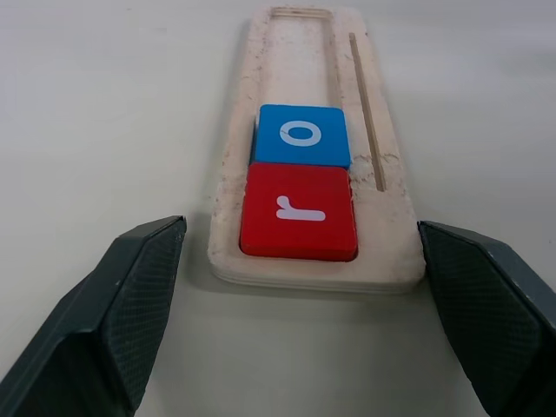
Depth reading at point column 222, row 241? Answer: 9.2 centimetres
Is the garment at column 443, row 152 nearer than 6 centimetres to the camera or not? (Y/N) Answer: garment not visible
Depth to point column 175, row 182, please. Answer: 11.8 centimetres
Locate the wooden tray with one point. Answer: column 292, row 61
